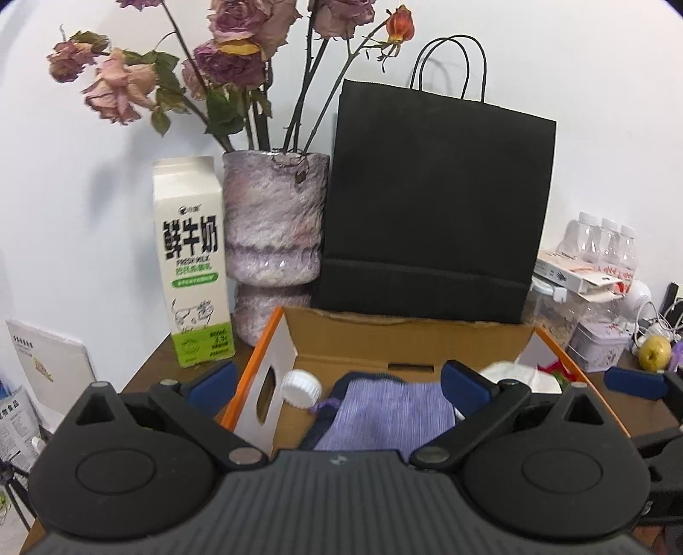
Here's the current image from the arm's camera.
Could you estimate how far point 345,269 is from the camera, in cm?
34.5 cm

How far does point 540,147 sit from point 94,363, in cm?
89.7 cm

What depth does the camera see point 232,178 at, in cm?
30.7 cm

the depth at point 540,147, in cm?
27.3 cm

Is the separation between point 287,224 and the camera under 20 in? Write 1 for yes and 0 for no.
1

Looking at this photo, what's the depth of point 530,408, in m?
0.077 m

